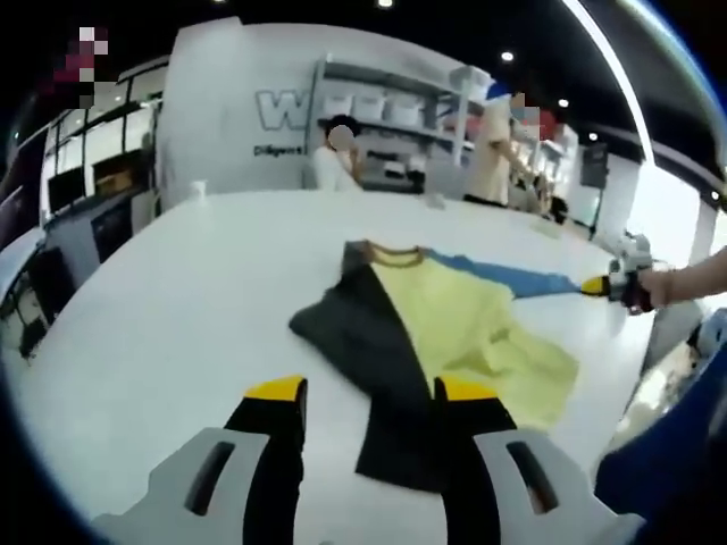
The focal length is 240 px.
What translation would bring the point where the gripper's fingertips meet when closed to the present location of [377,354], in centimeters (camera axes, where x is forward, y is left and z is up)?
(10.2, -1.1, -3.0)

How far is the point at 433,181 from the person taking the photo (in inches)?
82.64

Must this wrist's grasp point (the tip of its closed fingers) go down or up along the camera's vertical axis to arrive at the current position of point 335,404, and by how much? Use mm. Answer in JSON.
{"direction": "down", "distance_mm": 68}

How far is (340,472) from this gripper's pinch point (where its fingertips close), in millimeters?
102

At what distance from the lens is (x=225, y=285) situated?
326 mm

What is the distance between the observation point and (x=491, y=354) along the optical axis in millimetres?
252

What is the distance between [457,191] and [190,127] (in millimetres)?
2875

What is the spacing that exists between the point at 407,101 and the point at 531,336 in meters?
3.099

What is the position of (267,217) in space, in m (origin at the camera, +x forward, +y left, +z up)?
(0.632, 0.288, 0.156)

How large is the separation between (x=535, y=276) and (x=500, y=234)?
1.132 ft

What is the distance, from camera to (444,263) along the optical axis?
1.525 ft

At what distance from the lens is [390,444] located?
159 mm

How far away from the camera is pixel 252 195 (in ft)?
2.903

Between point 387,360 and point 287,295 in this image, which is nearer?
point 387,360

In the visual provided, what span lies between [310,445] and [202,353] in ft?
0.510

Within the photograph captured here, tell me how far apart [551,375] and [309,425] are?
0.273 metres

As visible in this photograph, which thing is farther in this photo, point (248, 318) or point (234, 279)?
point (234, 279)

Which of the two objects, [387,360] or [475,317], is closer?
[387,360]

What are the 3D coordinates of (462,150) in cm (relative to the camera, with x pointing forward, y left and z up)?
(237.7, -107.8, 140.0)

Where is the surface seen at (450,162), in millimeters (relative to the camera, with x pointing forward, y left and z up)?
(2106, -797, 1073)

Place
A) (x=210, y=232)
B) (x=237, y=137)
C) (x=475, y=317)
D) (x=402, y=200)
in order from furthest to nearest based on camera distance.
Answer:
(x=237, y=137) > (x=402, y=200) > (x=210, y=232) > (x=475, y=317)

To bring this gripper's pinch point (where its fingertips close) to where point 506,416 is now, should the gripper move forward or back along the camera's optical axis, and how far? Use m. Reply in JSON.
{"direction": "back", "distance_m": 0.062}

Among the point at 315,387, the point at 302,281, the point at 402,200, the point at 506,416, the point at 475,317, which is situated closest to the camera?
the point at 506,416

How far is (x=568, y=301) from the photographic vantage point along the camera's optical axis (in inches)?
15.88

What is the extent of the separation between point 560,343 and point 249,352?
436 millimetres

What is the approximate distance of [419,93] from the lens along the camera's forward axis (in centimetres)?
232.8

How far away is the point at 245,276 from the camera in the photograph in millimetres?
355
